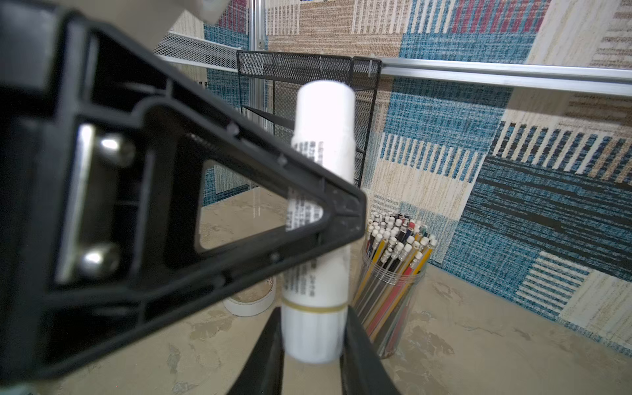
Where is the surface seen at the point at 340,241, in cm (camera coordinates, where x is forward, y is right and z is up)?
(7.1, 0.9, -1.4)

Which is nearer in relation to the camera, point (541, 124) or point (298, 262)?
point (298, 262)

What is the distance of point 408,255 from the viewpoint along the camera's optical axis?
249mm

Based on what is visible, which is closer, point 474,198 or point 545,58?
point 545,58

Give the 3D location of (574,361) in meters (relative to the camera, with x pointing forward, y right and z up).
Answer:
(0.350, 0.413, -0.246)

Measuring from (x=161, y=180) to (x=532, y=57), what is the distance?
54.8 cm

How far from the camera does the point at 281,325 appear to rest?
3.17 inches

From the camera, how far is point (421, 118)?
1.602ft

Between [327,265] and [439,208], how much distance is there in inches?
20.73

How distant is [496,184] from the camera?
0.44m

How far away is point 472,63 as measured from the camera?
0.38 metres

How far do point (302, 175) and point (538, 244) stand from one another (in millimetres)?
575

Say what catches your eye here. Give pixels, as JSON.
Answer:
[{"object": "tape roll", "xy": [249, 303]}]

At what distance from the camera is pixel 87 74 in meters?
0.04

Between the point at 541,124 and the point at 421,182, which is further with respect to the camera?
the point at 421,182

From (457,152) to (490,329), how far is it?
1.026 feet

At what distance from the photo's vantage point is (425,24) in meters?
0.43

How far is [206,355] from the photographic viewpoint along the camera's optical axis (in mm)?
300
